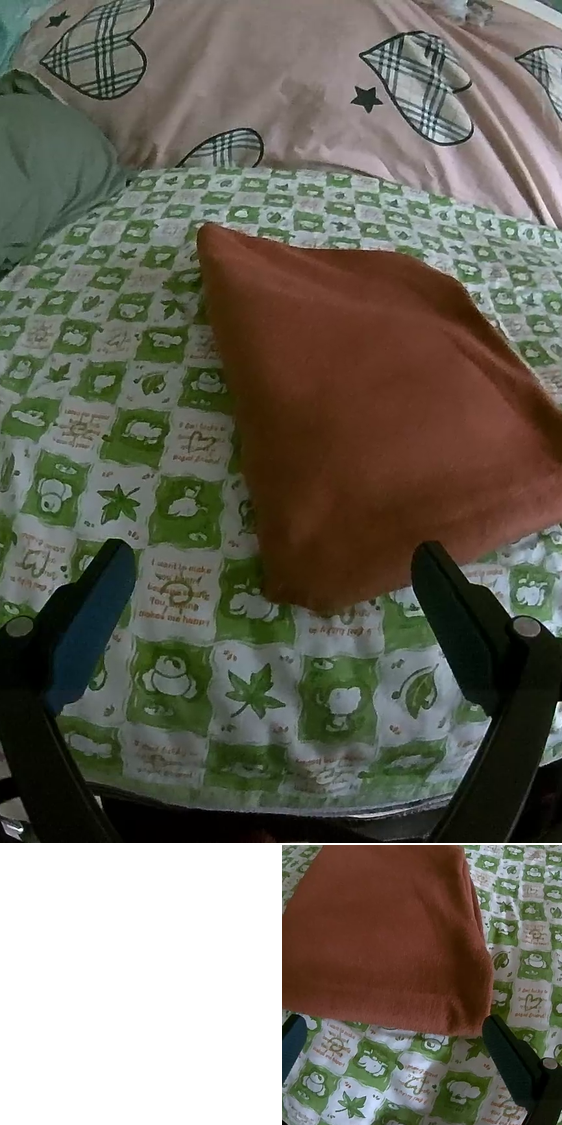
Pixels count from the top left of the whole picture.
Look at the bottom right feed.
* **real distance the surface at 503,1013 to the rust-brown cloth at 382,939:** 5.3 inches
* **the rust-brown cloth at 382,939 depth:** 8.0 inches
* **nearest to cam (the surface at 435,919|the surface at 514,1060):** the surface at 514,1060
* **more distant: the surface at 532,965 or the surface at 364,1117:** the surface at 532,965
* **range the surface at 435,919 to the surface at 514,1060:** 6.4 inches
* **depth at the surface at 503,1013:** 7.9 inches
